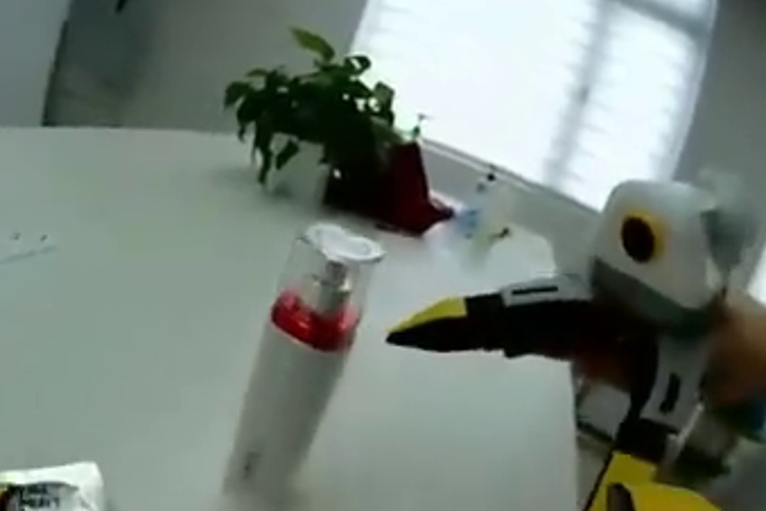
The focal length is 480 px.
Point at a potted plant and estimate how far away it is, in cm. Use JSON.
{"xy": [321, 120], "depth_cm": 89.3}
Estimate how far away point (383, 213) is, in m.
1.052
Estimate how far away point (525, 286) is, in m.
0.265
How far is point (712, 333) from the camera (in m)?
0.185
